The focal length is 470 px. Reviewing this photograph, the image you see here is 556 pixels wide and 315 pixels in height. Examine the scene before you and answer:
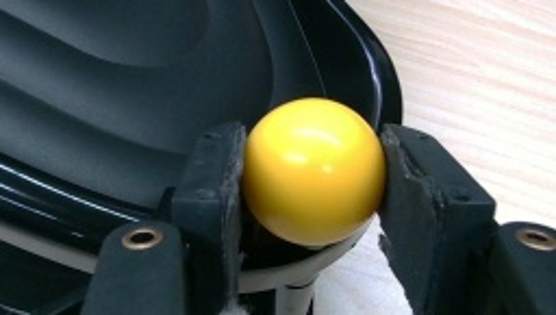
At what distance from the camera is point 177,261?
6.5cm

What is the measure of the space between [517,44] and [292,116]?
0.957ft

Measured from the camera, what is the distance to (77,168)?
0.349 ft

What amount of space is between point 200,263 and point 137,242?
1.1 centimetres

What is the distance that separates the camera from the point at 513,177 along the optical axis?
0.266 meters

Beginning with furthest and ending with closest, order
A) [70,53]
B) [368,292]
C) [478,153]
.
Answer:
[478,153], [368,292], [70,53]

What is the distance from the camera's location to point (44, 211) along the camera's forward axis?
0.093 meters

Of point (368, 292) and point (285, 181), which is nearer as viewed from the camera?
point (285, 181)

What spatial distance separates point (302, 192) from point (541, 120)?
25.6cm

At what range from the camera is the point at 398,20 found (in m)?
0.334

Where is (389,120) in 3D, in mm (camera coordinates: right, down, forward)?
(35, -12, 150)

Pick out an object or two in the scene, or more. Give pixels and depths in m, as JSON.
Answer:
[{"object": "yellow ball", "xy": [313, 168], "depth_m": 0.091}]

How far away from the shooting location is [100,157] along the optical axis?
112mm

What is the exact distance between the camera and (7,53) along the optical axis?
131 mm

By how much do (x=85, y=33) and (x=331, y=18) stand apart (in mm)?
83

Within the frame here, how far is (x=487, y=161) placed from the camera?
0.272m

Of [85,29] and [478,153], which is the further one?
[478,153]

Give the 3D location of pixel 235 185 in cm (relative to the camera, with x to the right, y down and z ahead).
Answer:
(-0.8, 0.5, 8.4)
